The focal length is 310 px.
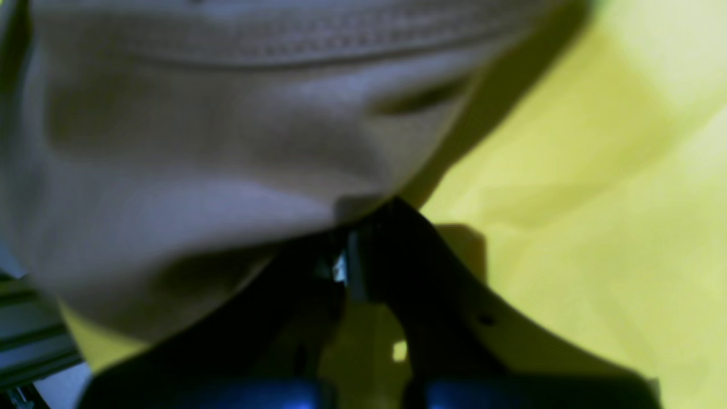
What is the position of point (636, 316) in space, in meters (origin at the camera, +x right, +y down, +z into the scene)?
(0.090, 0.037, 0.101)

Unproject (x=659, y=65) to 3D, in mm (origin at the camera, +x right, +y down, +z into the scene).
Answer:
(91, -43, 95)

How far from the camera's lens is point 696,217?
9.6 centimetres

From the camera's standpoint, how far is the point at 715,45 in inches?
3.59

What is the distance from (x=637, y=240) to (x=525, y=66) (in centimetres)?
6.7

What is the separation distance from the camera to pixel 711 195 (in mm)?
94

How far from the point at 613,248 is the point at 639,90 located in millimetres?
51

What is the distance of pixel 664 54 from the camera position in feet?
0.309

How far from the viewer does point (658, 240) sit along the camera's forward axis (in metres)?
0.098

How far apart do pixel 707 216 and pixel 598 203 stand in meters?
0.031

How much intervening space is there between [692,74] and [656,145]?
2.3cm

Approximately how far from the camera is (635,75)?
3.79 inches

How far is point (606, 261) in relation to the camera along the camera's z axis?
0.102m

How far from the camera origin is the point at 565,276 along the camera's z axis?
105 mm

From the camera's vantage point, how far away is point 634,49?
9.6cm

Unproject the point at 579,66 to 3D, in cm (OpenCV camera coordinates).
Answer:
(6.8, -4.4, 9.9)

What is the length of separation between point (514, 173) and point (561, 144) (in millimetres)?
18

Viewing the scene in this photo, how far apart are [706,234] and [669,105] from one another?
42mm
